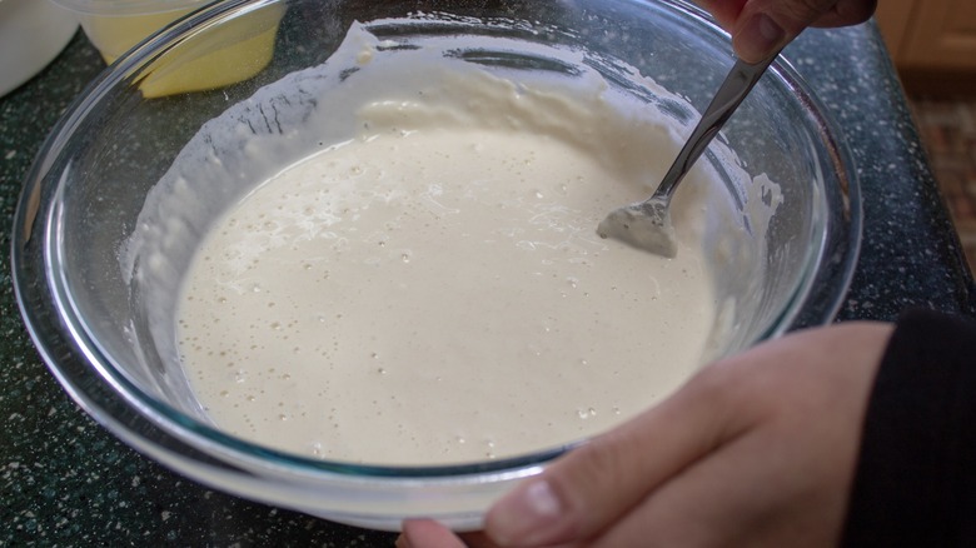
how far away is the metal utensil from the camera in this shot
Roughly is fine.
=> That's 469 mm.
how far away is the pale tempura batter at (431,257) from the camera in this shot
Roughly is fine.
=> That's 468 mm.
how far away is the metal utensil handle from the camera in this shot
Roughly is fine.
=> That's 440 mm.
how far away is the spot at (255,104) from the camera in this shot
Roughly is fine.
=> That's 497 mm.
how far away is the spot at (204,355) from the camera in this shot
Roughly is fine.
=> That's 446 mm.
how far away is the spot at (225,403) from the camera in this shot
Roughly is fine.
=> That's 428 mm.
distance from camera to the spot at (761,6)? Roughly is fine.
=> Maybe 417 mm.
